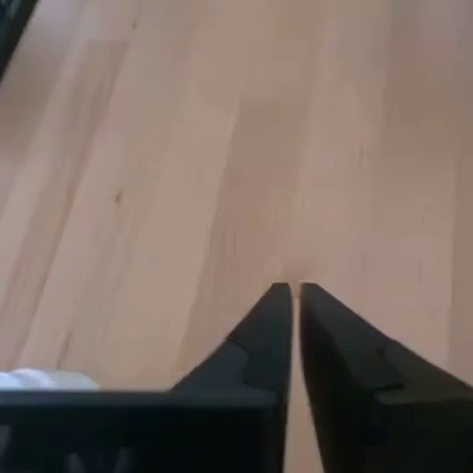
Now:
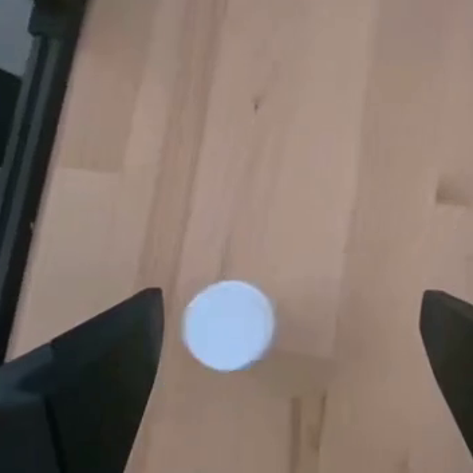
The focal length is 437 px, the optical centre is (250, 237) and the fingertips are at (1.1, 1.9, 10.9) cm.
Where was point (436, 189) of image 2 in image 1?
[280, 275]
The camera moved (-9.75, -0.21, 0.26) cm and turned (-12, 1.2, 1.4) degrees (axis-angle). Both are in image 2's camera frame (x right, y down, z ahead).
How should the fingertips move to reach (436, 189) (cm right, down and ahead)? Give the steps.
Same point in image 1: (280, 275)
Lens distortion: small
Corrected for the turn = (280, 275) rotated by (12, -1.2, -1.4) degrees = (271, 182)
Parallax in x = 271 - 436 = -165 px
Pixels from centre = 271 - 250 = 21 px
Depth = (focal length × move right - pixels from centre × move ahead) / parallax = (437 × (-9.75) - 21 × 0.26) / (-165) = (-4260.75 - 5.46) / (-165) = -4266.21 / (-165) = 25.9 cm
Right of the camera = (x - centre x) × depth / focal length = (436 - 250) × 25.9 / 437 = 11.0 cm
Down from the camera = (y - centre y) × depth / focal length = (189 - 237) × 25.9 / 437 = -2.8 cm
Offset = (right, down, depth) - fingertips = (11.0, -2.8, 25.9) - (1.1, 1.9, 10.9) = (9.9, -4.7, 15.0) cm
Would the fingertips close on that exact spot? no
